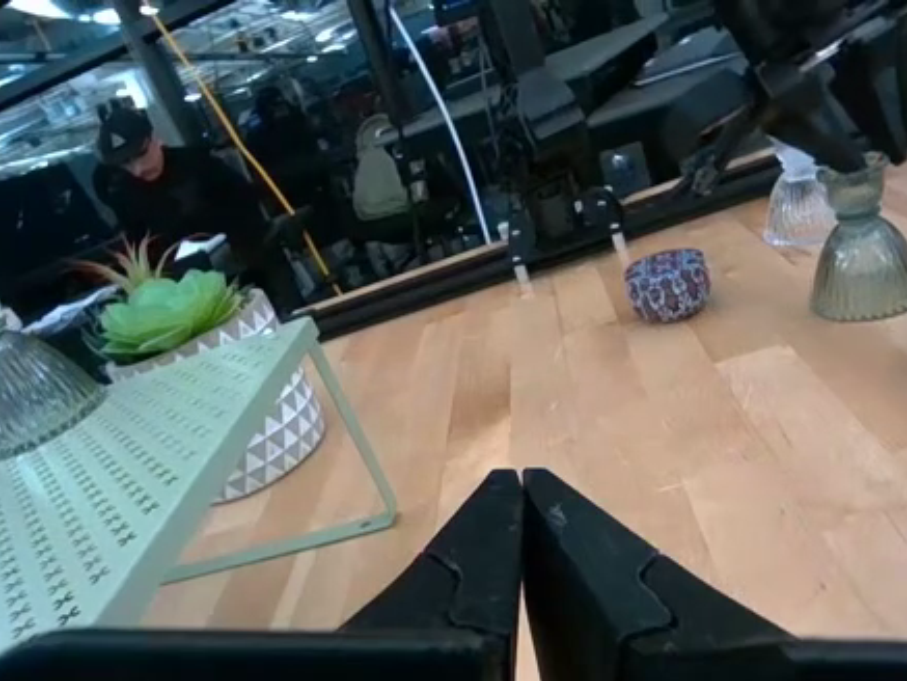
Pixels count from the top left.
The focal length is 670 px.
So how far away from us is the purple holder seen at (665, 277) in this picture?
Around 51 centimeters
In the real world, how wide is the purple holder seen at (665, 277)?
Around 6 centimeters
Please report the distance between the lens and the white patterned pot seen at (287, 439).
Around 53 centimeters
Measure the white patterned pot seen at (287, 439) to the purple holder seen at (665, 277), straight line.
Around 32 centimeters
